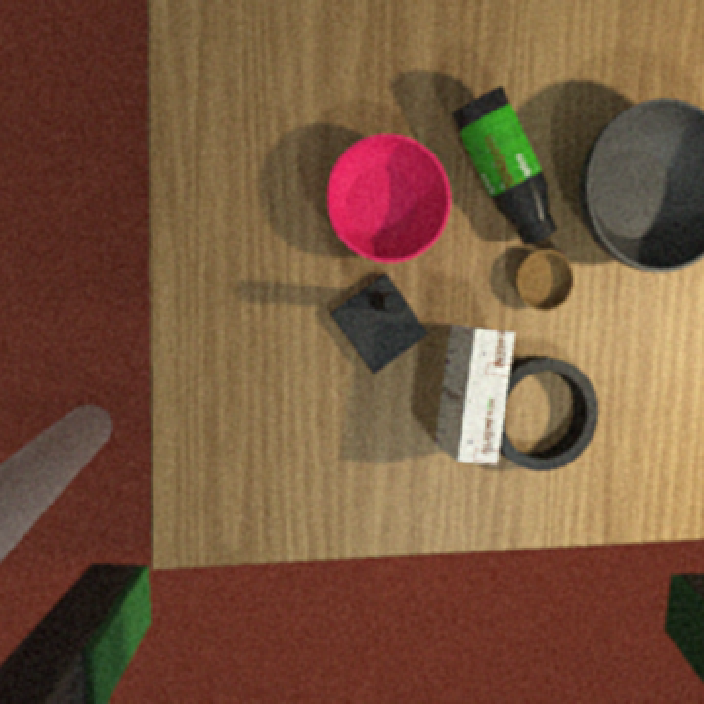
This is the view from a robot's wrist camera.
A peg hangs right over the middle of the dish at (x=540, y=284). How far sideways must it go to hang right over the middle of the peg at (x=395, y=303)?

14.3 centimetres

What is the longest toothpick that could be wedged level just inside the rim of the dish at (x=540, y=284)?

4.9 centimetres

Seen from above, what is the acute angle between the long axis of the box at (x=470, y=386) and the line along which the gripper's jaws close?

84 degrees

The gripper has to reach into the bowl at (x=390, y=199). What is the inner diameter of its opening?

9.2 centimetres

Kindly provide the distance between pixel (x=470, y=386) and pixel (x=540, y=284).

12.6 centimetres

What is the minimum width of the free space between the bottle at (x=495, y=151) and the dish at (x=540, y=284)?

1.0 centimetres

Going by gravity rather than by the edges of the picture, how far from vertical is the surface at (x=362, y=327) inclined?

90 degrees

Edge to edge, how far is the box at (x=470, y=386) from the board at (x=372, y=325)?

2.1 centimetres

